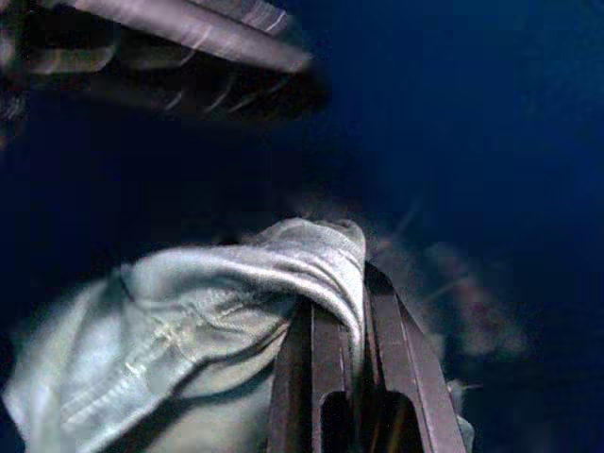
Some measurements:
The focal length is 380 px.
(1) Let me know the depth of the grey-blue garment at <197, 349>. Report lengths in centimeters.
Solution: 10
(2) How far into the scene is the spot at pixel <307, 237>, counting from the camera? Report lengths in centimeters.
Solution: 10
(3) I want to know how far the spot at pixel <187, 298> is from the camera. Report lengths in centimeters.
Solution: 11
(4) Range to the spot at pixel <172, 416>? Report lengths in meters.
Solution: 0.11
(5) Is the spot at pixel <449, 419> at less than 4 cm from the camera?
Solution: no
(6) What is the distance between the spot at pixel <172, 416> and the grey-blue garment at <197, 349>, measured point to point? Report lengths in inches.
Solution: 1
